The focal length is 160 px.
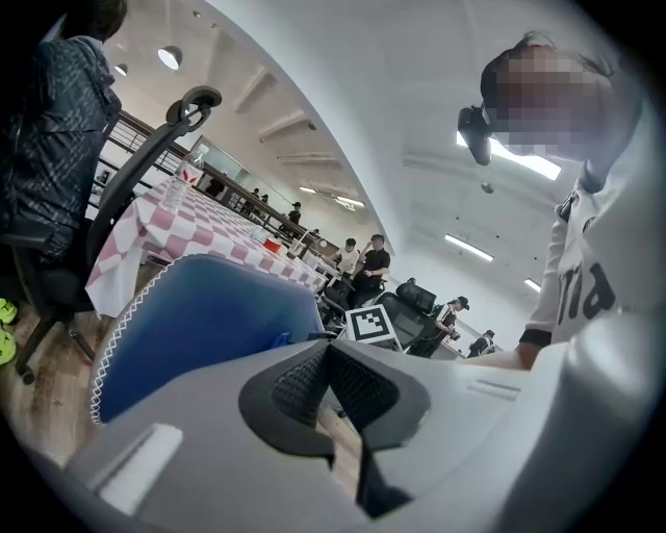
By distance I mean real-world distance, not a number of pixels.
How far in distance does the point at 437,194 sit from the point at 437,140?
4.127 feet

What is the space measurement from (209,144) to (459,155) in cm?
618.8

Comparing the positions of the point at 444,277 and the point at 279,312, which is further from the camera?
the point at 444,277

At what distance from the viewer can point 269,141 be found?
4363mm

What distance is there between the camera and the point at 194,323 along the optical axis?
6.15 inches

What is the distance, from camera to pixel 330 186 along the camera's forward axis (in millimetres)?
5243

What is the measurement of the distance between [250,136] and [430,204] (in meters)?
5.633

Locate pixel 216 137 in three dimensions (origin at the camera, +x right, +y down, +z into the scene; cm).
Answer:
(-328.6, -375.0, 332.8)

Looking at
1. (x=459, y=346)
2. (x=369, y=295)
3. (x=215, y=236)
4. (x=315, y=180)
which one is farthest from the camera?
(x=315, y=180)

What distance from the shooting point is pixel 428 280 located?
4.113m

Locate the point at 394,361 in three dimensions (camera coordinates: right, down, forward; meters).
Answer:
(0.036, 0.052, 0.073)

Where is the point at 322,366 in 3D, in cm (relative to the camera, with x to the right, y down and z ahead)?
(-0.4, 6.9, 9.5)

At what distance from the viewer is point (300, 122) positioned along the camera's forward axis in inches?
121.95

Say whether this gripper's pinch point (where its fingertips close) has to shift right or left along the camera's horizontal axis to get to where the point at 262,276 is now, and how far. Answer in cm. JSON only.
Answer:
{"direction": "left", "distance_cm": 11.3}

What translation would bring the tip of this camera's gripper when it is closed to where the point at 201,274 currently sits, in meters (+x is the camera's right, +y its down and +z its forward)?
(-0.167, -0.041, 0.057)

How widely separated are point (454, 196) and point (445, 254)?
2061 millimetres

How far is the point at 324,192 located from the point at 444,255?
14.820 ft

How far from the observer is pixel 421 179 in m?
2.816

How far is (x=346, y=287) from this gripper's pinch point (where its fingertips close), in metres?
2.504

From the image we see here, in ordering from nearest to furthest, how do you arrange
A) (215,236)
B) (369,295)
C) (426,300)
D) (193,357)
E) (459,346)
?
(193,357)
(215,236)
(426,300)
(369,295)
(459,346)

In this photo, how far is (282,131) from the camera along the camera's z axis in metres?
3.702

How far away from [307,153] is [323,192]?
1475 millimetres

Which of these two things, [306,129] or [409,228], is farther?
[409,228]

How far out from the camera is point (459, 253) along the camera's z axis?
384.9 cm

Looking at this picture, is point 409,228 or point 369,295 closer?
point 369,295

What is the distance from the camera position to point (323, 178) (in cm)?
521.5

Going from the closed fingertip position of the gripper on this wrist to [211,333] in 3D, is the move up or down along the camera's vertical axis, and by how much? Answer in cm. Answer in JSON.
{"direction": "down", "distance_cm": 4.1}
